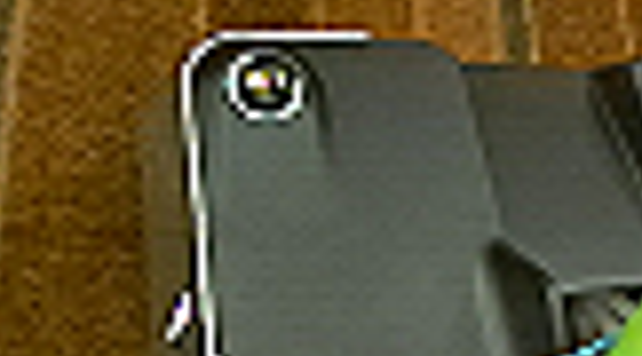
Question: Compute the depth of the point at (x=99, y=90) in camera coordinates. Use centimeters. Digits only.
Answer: 80.8

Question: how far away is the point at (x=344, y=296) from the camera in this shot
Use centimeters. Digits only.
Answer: 48.4

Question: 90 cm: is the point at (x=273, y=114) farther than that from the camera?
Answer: No.

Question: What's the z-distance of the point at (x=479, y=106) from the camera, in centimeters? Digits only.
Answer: 63.1

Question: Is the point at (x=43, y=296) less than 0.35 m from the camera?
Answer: No.

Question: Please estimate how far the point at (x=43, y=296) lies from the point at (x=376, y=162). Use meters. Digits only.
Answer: 0.380

